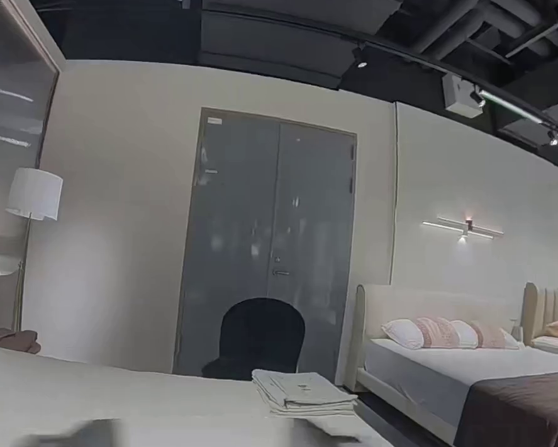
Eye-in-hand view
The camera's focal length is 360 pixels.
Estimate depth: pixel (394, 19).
3.36 m
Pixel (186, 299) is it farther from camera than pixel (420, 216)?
no
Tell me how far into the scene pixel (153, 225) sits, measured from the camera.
2.80 m
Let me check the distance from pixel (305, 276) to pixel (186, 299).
1.04 m
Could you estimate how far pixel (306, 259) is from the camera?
3.10 m
